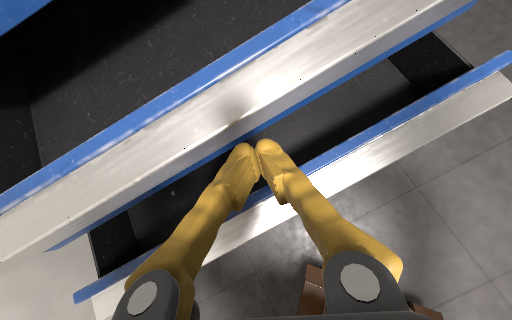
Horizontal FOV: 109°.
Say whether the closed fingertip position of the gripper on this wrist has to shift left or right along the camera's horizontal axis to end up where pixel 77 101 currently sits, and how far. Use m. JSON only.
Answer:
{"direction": "left", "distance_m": 0.292}

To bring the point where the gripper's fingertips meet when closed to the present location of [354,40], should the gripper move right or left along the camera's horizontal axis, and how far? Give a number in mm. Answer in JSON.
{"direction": "right", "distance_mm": 61}

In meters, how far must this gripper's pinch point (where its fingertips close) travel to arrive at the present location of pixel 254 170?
0.013

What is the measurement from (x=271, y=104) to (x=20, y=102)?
0.446 meters

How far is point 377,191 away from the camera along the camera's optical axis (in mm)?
822

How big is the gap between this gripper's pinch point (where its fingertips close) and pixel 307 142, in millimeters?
235

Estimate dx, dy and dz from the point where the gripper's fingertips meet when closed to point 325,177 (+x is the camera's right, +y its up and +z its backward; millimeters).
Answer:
(83, -24, -90)

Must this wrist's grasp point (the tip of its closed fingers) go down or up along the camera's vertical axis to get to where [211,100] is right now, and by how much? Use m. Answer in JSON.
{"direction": "up", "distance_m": 0.039}

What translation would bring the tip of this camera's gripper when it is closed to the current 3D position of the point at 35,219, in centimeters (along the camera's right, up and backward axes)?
(-16.2, -4.6, 0.1)

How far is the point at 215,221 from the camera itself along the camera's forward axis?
95 millimetres

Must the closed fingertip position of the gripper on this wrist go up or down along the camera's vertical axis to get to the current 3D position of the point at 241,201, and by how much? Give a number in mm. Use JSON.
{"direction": "down", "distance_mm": 27}

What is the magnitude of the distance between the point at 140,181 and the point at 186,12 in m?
0.303

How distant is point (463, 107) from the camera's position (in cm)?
21.3

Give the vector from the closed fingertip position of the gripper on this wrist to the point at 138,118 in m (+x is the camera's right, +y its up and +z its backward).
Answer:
(-0.086, 0.028, 0.003)

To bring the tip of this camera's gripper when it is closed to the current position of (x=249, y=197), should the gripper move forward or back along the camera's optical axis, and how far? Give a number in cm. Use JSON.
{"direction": "forward", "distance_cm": 9.9}

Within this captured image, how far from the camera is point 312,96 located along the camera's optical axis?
22.7 cm

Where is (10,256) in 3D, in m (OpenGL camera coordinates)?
(-0.178, -0.070, -0.134)

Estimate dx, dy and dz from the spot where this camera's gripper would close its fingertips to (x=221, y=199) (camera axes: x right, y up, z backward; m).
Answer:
(-0.020, -0.023, 0.038)

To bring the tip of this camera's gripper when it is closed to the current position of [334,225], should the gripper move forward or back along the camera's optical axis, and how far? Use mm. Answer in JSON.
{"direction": "back", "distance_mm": 70}

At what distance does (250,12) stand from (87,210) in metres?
0.311
